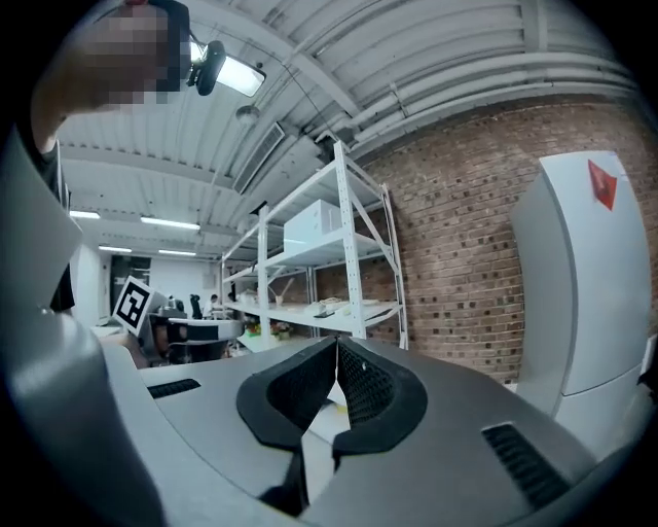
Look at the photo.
the spot at (x=412, y=308) vs the spot at (x=249, y=223), which is further away
=> spot at (x=249, y=223)
Which object has the greater depth, the spot at (x=257, y=227) or the spot at (x=209, y=200)?
=> spot at (x=209, y=200)
Between the spot at (x=392, y=225) and the spot at (x=477, y=274), which is nearer the lens?
=> spot at (x=477, y=274)
Depth estimate for the spot at (x=244, y=195), please. [meters] Number only.
=> 1.97
Taking depth into account, what's the distance between the spot at (x=249, y=223) and the spot at (x=209, y=200), in meters? Number only.
=> 1.28
If you stretched a string from the spot at (x=392, y=225) straight to the spot at (x=412, y=308), how long would it be, in meters? Number only.
=> 0.64
Estimate the true distance between the spot at (x=477, y=274) and the spot at (x=244, y=195). [meters] Number only.
=> 2.76
